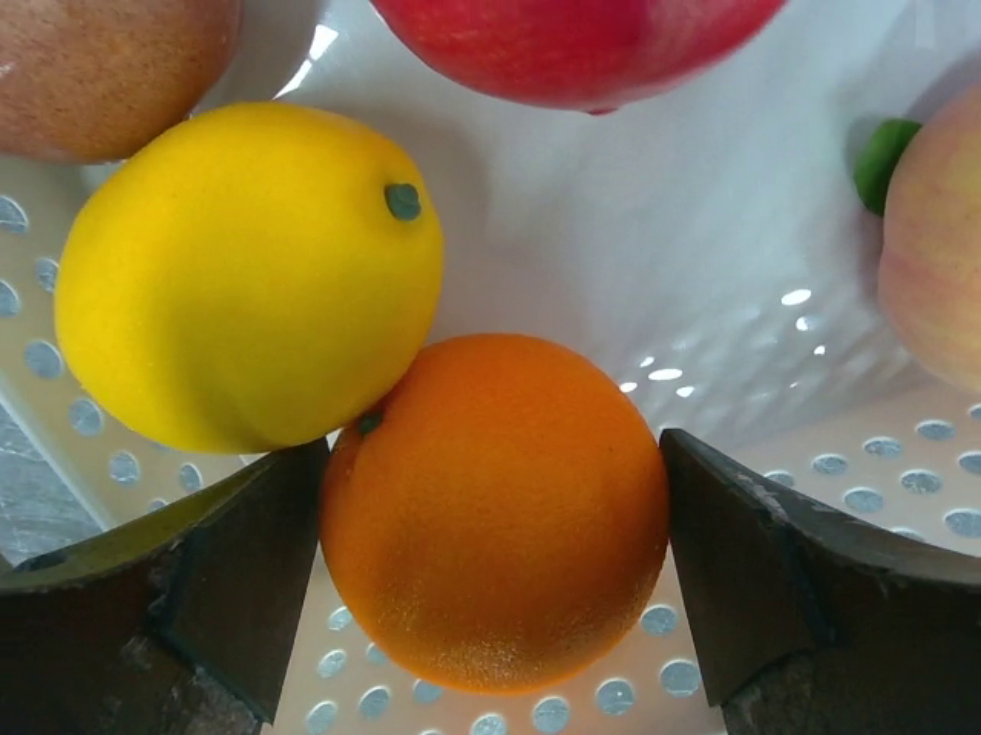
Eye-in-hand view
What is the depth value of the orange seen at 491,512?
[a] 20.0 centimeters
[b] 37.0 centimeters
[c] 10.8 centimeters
c
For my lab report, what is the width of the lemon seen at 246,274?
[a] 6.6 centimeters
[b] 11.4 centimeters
a
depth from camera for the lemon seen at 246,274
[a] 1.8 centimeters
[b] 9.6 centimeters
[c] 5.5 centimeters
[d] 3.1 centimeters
b
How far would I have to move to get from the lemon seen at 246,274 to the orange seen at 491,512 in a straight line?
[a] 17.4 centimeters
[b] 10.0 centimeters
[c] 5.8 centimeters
c
